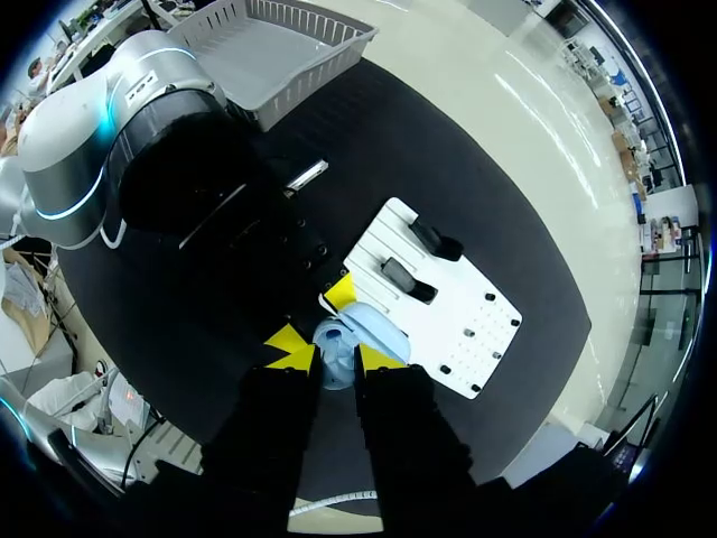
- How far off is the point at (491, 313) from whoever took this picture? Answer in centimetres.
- 29.1 centimetres
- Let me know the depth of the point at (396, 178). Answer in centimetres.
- 28.0 centimetres
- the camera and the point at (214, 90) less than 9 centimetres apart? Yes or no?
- No
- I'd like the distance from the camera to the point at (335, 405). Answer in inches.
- 10.3 inches
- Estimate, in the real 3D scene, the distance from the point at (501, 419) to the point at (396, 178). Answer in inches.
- 18.2 inches
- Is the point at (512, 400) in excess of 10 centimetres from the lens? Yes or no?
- Yes
